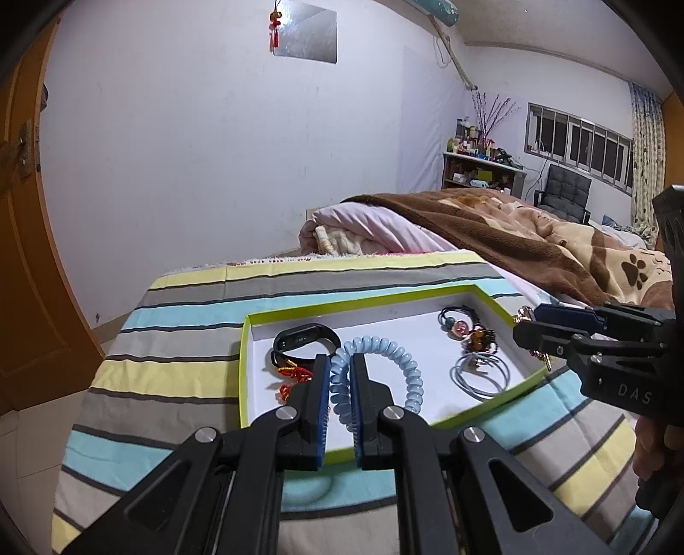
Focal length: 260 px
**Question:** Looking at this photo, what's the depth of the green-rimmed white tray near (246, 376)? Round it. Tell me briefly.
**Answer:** 19 cm.

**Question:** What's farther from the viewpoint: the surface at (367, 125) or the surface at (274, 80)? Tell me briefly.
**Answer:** The surface at (367, 125) is the farther one.

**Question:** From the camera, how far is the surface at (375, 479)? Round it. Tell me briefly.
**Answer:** The depth is 15 cm.

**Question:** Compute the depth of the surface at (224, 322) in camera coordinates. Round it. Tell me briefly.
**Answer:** 29 cm, roughly.

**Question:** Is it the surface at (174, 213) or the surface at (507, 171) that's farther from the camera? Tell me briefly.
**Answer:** It would be the surface at (507, 171).

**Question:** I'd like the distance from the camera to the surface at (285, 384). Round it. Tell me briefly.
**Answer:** Roughly 22 cm from the viewpoint.

